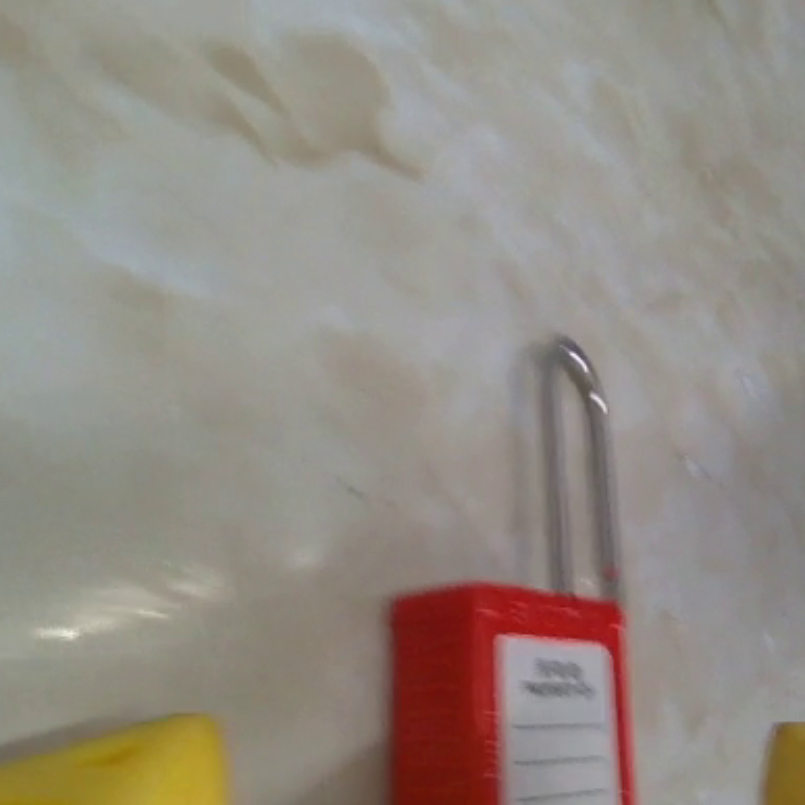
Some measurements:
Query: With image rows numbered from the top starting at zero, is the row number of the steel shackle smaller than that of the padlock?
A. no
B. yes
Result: B. yes
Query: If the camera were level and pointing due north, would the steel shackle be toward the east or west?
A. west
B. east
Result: B. east
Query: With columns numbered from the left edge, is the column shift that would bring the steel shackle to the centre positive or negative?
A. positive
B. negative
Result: B. negative
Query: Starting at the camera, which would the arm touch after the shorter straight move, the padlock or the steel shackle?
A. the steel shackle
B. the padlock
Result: B. the padlock
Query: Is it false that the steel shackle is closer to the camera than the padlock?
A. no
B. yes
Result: B. yes
